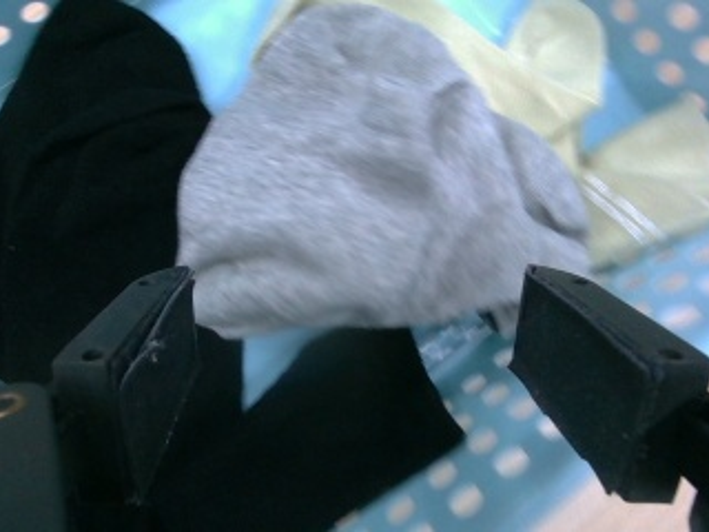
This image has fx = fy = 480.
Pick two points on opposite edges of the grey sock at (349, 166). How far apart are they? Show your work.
Physical size ~ 12.7 cm
Edge pixels: (181, 177), (553, 153)
Size in pixels = sqrt((553 - 181)**2 + (177 - 153)**2) = 373 px
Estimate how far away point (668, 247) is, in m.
0.162
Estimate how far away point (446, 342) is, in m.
0.182
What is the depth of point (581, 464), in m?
0.108
